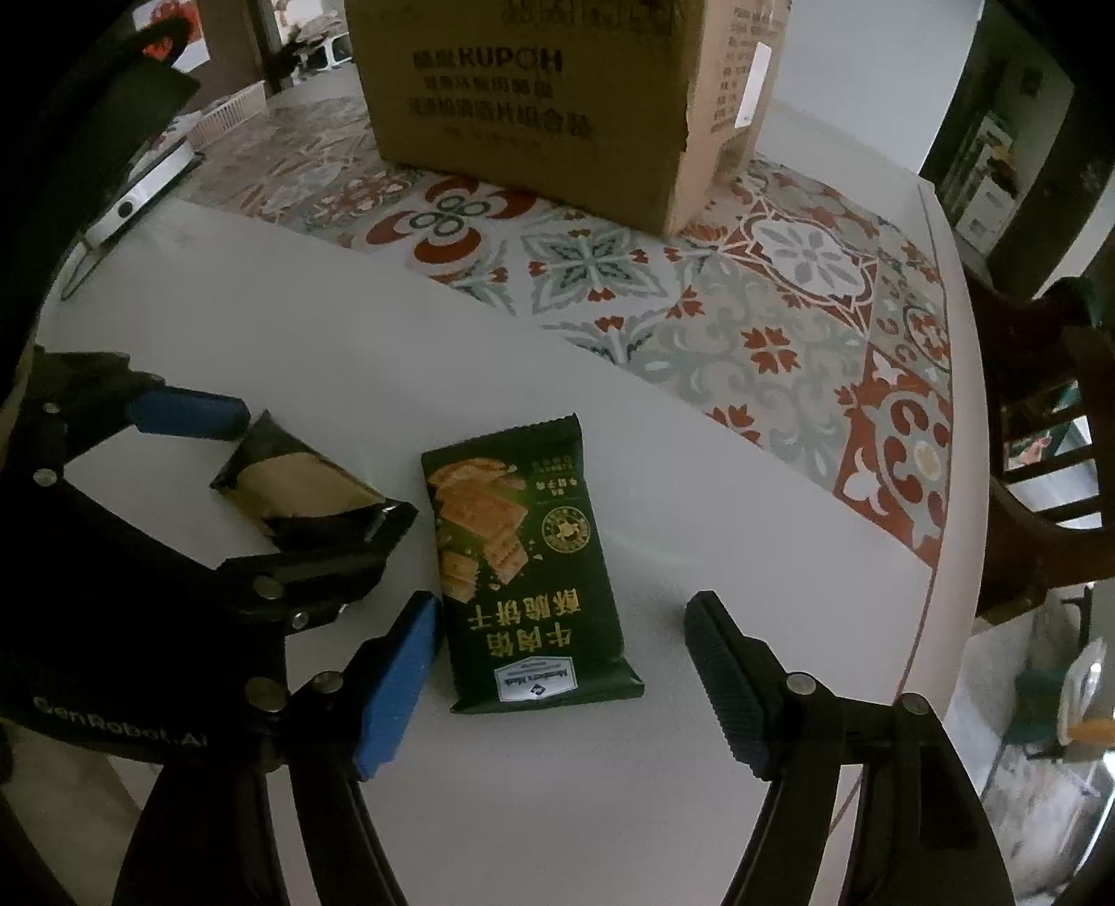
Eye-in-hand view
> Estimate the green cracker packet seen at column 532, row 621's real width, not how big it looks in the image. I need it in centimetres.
4.5 centimetres.
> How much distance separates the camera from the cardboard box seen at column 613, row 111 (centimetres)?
13.4 centimetres.
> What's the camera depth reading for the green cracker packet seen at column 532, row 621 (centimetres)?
10.8 centimetres.
